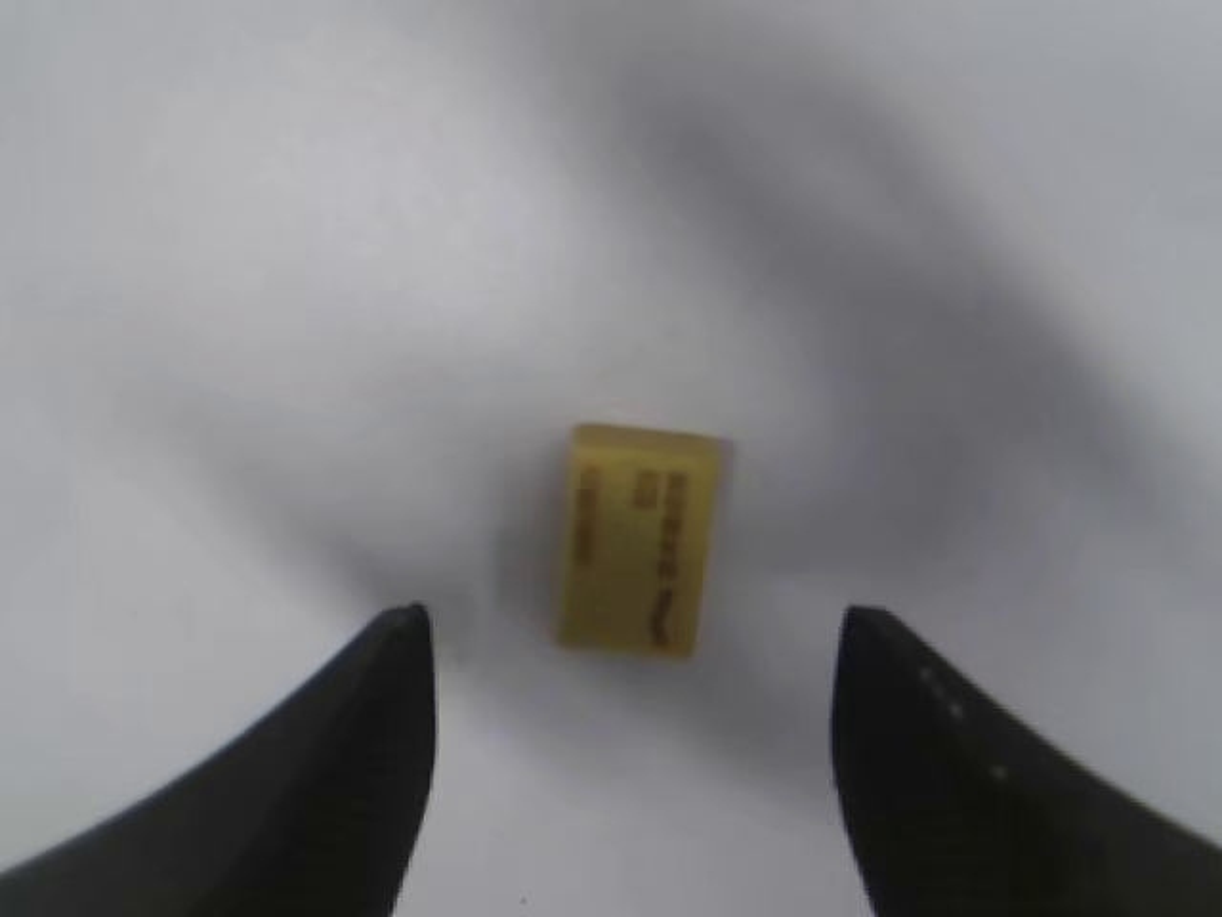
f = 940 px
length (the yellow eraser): 3 cm.
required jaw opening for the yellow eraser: 2 cm.
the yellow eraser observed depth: 14 cm.
